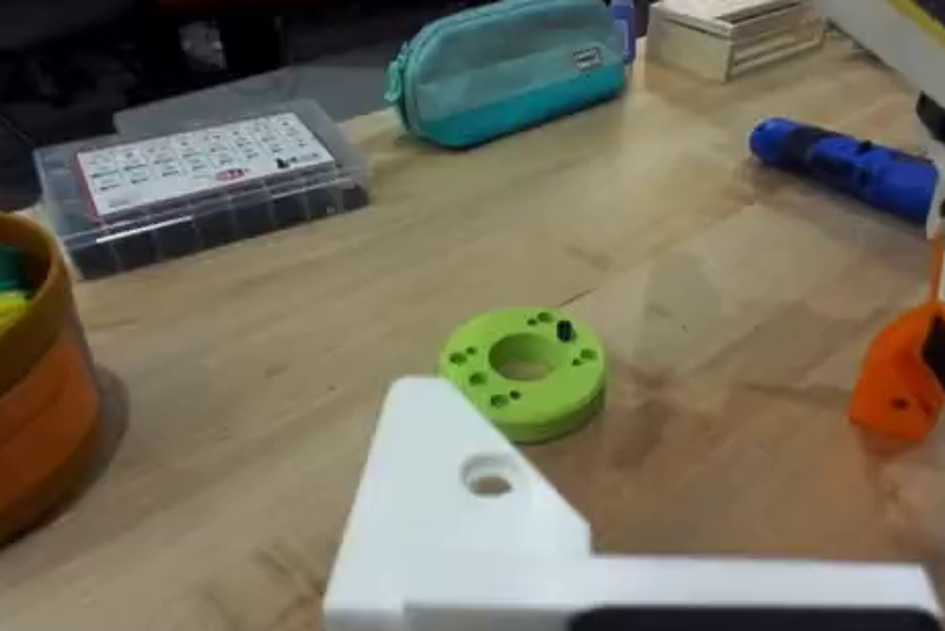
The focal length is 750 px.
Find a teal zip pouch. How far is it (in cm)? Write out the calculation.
Pixel: (512, 62)
Edge pixels: (485, 5), (526, 125)
Span in the image = √((526 − 485)² + (125 − 5)²) = 127 px
True span ≈ 10.3 cm
Depth = focal length × true span / span in the image = 750 × 10.3 / 127 = 60.8 cm
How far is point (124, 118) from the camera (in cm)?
130.6
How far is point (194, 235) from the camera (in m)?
0.485
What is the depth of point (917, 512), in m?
0.353
